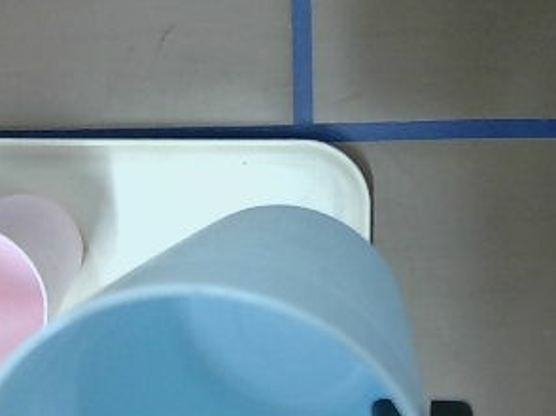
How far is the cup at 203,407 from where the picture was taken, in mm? ~220 mm
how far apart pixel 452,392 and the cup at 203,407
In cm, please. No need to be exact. ~30 cm
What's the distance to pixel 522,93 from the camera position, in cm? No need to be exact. ~44 cm
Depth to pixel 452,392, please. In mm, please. ~488 mm
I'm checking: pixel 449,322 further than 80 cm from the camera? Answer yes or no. no
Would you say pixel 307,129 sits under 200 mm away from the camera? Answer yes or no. no
